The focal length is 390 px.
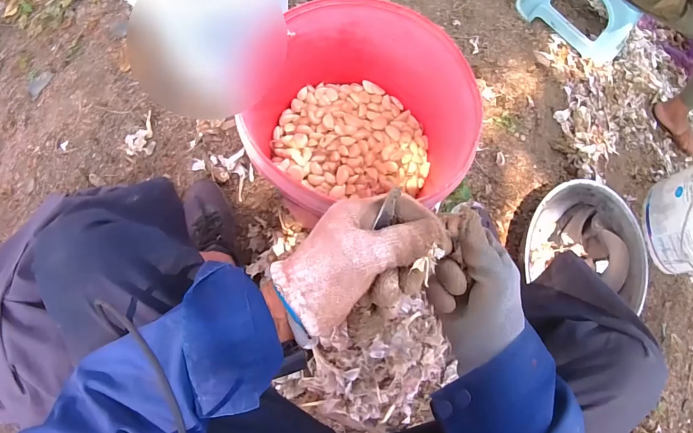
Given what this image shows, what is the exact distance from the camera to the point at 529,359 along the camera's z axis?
11.93 inches

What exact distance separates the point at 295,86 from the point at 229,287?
44.9 centimetres

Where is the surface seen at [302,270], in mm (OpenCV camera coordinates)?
(-33, 41, 289)

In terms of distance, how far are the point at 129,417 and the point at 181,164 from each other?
623 millimetres

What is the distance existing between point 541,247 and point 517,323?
0.561 m

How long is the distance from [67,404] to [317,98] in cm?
58.6

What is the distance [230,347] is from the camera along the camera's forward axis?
0.892ft

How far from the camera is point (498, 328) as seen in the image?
1.028 ft

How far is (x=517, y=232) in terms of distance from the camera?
807 mm

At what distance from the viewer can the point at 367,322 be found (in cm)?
33.0

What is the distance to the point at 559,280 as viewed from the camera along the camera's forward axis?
542 millimetres

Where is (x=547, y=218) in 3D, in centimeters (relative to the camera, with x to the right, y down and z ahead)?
(45.3, -0.3, 79.8)

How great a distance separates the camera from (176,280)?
362mm

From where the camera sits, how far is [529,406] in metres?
0.291

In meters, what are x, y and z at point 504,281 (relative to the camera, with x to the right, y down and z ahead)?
(0.137, 0.053, 0.317)

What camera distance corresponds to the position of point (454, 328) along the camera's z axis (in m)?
0.345
